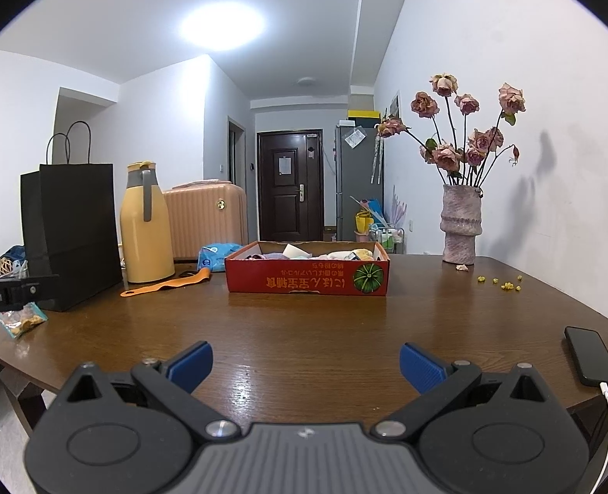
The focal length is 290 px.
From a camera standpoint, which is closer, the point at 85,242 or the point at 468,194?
the point at 85,242

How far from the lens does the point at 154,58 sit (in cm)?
252.3

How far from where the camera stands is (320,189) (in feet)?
16.78

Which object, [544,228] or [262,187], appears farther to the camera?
[262,187]

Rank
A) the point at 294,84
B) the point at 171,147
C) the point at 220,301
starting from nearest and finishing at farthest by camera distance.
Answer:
the point at 220,301 → the point at 171,147 → the point at 294,84

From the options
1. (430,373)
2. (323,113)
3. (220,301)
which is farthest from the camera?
(323,113)

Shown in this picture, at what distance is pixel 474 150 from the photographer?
646 millimetres

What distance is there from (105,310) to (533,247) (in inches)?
43.72

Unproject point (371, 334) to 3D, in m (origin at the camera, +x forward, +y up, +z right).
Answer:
(0.393, -0.124, 0.097)

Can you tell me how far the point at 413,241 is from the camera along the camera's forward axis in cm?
206.9

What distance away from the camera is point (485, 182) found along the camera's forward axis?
0.95 m

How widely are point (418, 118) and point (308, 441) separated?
2.13 meters

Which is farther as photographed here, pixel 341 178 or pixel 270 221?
pixel 270 221

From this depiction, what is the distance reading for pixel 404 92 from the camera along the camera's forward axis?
6.664 ft

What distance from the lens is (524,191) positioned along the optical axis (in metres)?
0.70

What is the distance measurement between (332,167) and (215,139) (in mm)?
2350

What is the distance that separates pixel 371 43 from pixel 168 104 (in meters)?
2.36

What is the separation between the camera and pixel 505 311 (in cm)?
42.9

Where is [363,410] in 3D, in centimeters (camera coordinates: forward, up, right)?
(23.6, -15.3, 5.6)

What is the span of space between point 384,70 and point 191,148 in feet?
7.58

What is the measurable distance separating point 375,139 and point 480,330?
10.530 feet

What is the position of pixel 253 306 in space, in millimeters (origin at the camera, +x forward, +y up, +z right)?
(512, -107, -92)

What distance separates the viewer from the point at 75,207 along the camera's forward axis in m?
0.52
